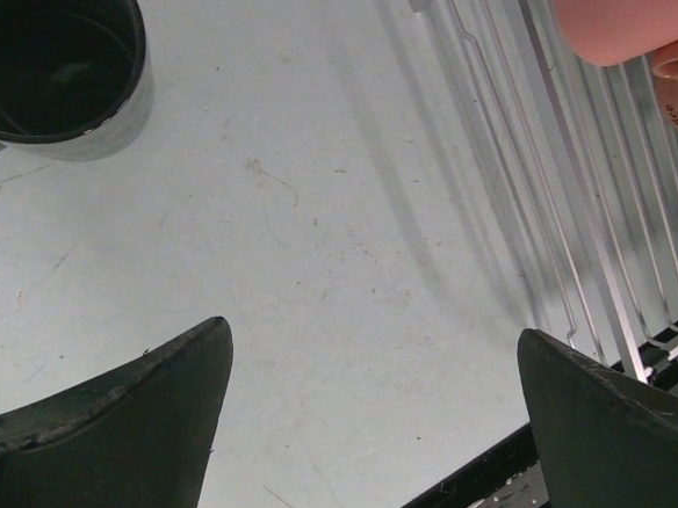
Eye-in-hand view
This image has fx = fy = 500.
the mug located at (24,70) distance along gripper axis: 174 mm
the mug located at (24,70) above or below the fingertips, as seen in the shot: Above
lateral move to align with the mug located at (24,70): Left by 186 mm
